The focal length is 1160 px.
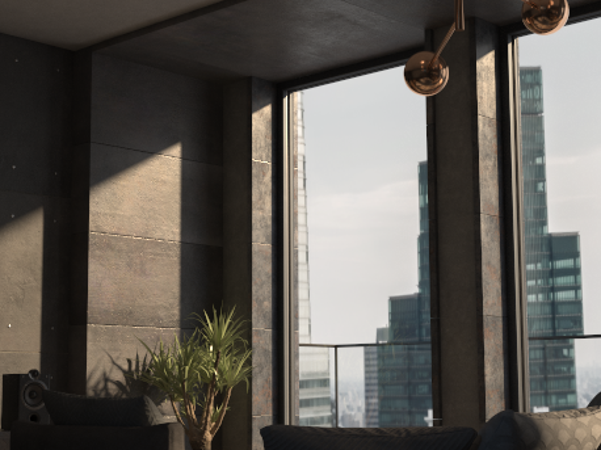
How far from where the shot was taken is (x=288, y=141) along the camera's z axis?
8.42 meters

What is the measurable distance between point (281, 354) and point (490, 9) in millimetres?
2840

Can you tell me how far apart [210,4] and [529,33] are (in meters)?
1.95

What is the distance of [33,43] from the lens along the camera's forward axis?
7578mm

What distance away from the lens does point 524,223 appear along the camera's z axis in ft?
22.9

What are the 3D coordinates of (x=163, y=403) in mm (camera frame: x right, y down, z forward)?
(-930, 1209, 7826)

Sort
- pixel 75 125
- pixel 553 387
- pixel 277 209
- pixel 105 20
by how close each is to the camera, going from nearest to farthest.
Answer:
pixel 553 387
pixel 105 20
pixel 75 125
pixel 277 209

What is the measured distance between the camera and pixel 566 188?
6817mm

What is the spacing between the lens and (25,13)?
7045mm

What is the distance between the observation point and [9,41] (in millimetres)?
7448

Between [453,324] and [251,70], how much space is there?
7.97ft

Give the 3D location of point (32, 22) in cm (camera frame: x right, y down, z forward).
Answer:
(-168, -126, 722)

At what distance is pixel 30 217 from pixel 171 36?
1.47 m

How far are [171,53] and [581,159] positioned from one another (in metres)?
2.78

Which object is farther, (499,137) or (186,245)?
(186,245)

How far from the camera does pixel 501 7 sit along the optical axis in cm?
686

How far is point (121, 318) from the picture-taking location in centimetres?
764

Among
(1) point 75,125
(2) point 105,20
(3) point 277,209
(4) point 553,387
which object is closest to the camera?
(4) point 553,387

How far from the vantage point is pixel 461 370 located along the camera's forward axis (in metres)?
6.87

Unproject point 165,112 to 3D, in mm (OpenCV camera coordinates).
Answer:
(-943, -790, 8110)

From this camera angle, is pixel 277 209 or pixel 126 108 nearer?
pixel 126 108

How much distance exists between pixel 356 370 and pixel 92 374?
1.74 metres

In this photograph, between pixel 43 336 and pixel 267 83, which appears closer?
pixel 43 336
